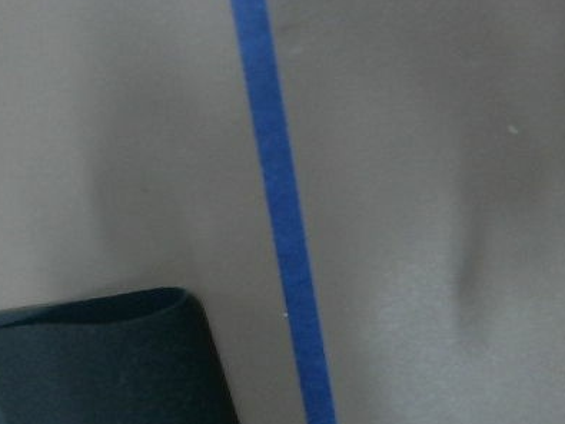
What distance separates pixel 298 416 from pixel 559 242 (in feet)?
0.323

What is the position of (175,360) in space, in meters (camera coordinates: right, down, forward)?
(-0.033, 0.046, 0.201)

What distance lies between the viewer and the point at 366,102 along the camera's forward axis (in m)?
0.190

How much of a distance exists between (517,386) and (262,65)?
0.407ft

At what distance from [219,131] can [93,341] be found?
76mm

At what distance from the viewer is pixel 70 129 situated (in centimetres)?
20.4

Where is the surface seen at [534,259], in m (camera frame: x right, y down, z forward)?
(0.072, 0.014, 0.196)

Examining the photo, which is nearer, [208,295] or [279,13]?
[279,13]

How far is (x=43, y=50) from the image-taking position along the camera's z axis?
0.651 ft

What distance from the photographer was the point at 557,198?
0.624 feet

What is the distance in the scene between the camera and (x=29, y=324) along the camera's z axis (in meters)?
0.219

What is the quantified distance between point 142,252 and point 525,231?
0.117 meters

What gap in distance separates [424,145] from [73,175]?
109mm

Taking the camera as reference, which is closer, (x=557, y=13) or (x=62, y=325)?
(x=557, y=13)

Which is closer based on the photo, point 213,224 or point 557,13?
point 557,13

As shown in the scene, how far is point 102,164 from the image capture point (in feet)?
0.677

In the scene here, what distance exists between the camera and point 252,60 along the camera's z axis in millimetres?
191

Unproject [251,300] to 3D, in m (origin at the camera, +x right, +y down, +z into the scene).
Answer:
(-0.010, 0.028, 0.212)

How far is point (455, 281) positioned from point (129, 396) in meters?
0.106

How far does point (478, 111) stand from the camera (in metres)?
0.186

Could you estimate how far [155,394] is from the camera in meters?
0.202
